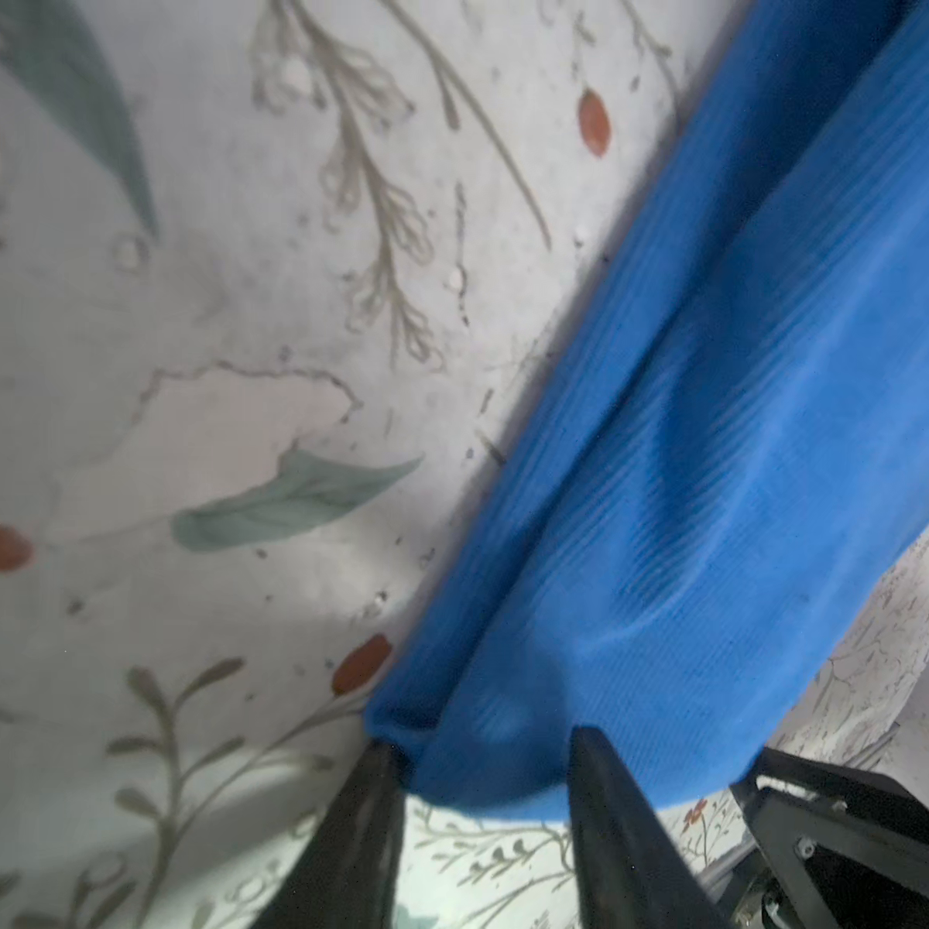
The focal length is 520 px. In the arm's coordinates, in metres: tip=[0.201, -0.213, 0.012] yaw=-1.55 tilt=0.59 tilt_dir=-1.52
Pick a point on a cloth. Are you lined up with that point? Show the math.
Cloth: at (924, 156)
Going straight down, the gripper lands at: (481, 749)
Error right in the picture ≈ 0.071 m
Error up in the picture ≈ 0.092 m
Picture right, in the arm's axes = (cos(yaw), sin(yaw)) = (cos(-1.55), sin(-1.55)) = (0.021, -1.000)
Picture up, in the arm's axes = (-sin(yaw), cos(yaw)) = (1.000, 0.021)
Move = error right × picture right + error up × picture up = 0.071 × (0.021, -1.000) + 0.092 × (1.000, 0.021) = (0.093, -0.069) m
Goal = tip + move = (0.201, -0.213) + (0.093, -0.069) = (0.294, -0.282) m
Distance to move = √(0.093² + (-0.069)²) = 0.116 m
Lined up (within 0.02 m)? 0.116 ≥ 0.02, so no
